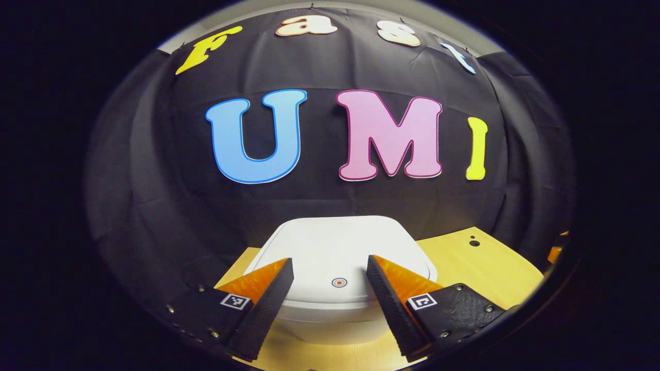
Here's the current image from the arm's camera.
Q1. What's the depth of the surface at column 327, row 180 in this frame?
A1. 48.5 cm.

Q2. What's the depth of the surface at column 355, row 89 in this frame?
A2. 38.8 cm.

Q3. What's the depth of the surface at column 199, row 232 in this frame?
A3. 51.7 cm.

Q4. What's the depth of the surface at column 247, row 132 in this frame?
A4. 40.3 cm.

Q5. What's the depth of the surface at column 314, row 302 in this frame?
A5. 11.7 cm.

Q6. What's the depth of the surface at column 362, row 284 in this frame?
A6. 13.5 cm.

